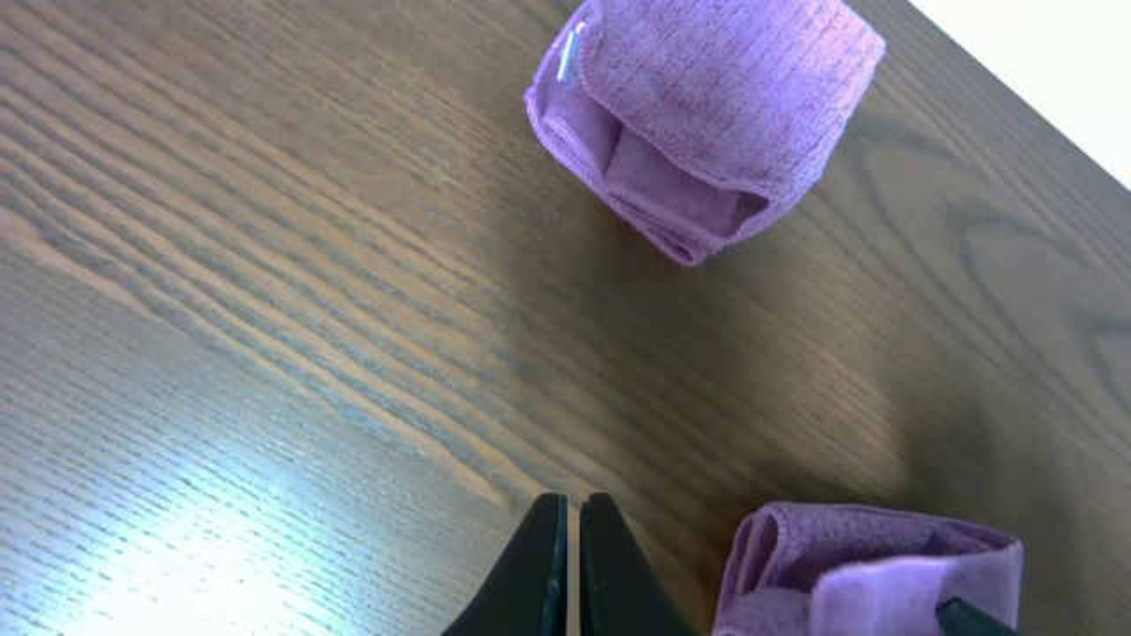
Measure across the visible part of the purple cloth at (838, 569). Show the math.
Real span ≈ 13.2 cm
Edge pixels: (727, 569), (1020, 569)
Span in pixels = 1020 - 727 = 293 px
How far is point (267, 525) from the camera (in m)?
0.218
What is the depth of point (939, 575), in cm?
23.6
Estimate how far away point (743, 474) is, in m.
0.274
